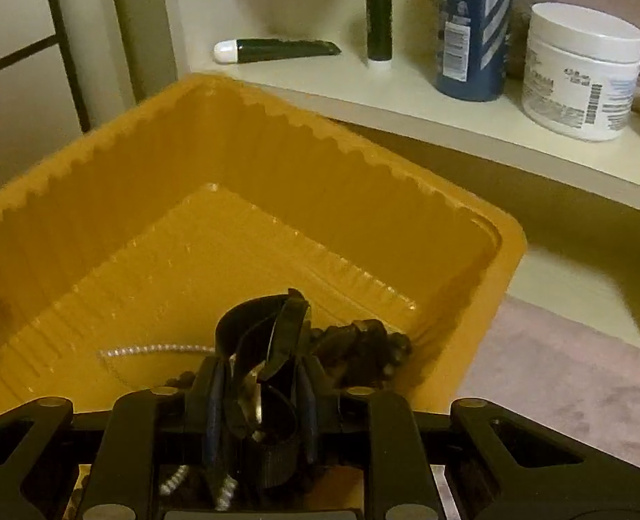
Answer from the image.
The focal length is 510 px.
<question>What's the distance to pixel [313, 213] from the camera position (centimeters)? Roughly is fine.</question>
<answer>Somewhere near 30 centimeters.</answer>
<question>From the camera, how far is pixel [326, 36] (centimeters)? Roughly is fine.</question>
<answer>Close to 35 centimeters.</answer>
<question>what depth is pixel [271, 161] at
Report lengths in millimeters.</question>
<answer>Estimated at 295 millimeters.</answer>
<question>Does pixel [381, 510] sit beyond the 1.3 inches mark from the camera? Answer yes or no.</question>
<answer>yes</answer>
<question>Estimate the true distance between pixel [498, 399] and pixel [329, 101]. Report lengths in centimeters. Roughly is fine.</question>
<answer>It's about 18 centimeters.</answer>
